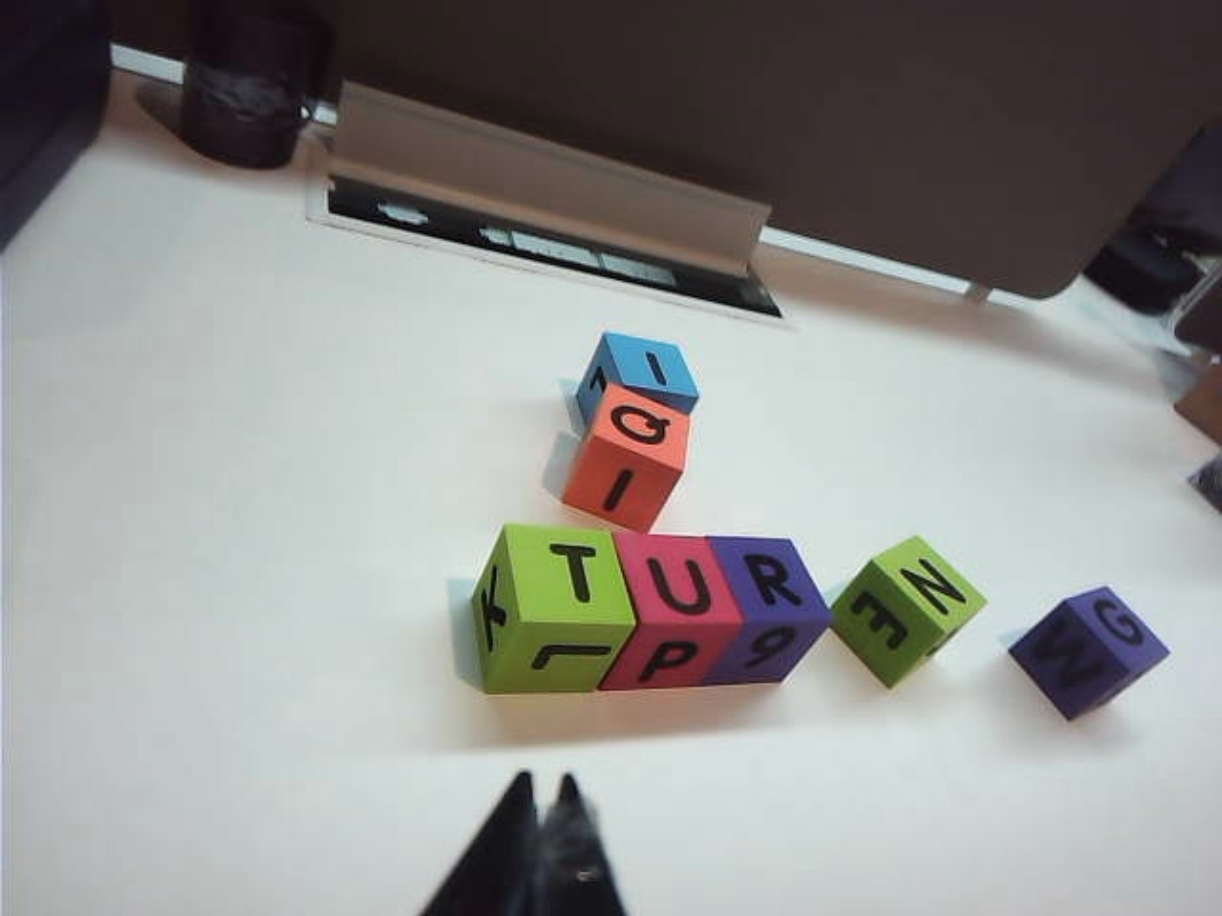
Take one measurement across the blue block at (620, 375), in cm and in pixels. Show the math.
Real size ≈ 6.5 cm
Edges: (580, 381), (686, 367)
Apparent size = √((686 - 580)² + (381 - 367)²) = 107 px
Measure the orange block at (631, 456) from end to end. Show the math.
Real size ≈ 6.9 cm
Edges: (605, 518), (656, 402)
Apparent size = √((656 - 605)² + (518 - 402)²) = 127 px
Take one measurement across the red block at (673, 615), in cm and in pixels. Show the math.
Real size ≈ 6.7 cm
Edges: (669, 686), (678, 537)
Apparent size = √((678 - 669)² + (686 - 537)²) = 149 px
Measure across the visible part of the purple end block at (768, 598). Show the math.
Real size ≈ 6.8 cm
Edges: (766, 679), (770, 538)
Apparent size = √((770 - 766)² + (679 - 538)²) = 141 px
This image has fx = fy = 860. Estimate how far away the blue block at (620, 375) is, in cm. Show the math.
Depth = focal length × real size / apparent size = 860 × 6.5 / 107 = 52.2 cm
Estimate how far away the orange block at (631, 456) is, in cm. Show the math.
Depth = focal length × real size / apparent size = 860 × 6.9 / 127 = 46.7 cm
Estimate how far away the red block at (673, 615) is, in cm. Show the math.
Depth = focal length × real size / apparent size = 860 × 6.7 / 149 = 38.7 cm
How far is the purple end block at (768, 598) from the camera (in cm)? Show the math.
Depth = focal length × real size / apparent size = 860 × 6.8 / 141 = 41.5 cm
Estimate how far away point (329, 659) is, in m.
0.34
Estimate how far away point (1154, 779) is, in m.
0.48
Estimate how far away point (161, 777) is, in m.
0.29
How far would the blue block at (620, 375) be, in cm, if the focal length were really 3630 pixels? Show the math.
Depth = focal length × real size / apparent size = 3630 × 6.5 / 107 = 220.5 cm
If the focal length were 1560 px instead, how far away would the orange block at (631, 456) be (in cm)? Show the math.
Depth = focal length × real size / apparent size = 1560 × 6.9 / 127 = 84.8 cm
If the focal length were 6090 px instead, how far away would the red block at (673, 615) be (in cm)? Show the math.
Depth = focal length × real size / apparent size = 6090 × 6.7 / 149 = 273.8 cm
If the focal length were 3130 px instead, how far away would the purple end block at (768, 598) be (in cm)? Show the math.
Depth = focal length × real size / apparent size = 3130 × 6.8 / 141 = 151.0 cm
